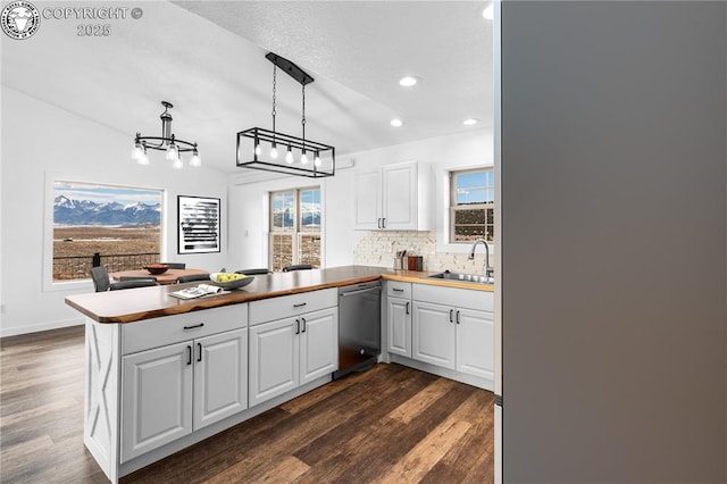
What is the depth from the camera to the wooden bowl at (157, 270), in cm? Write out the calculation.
Edges: (143, 267), (169, 267)
Actual size across the line of sight ≈ 30.6 cm
Size in pixels = 169 - 143 = 26 px
Focal length ≈ 350 px
Depth = focal length * actual size / size in pixels = 350 * 30.6 / 26 = 411.9 cm
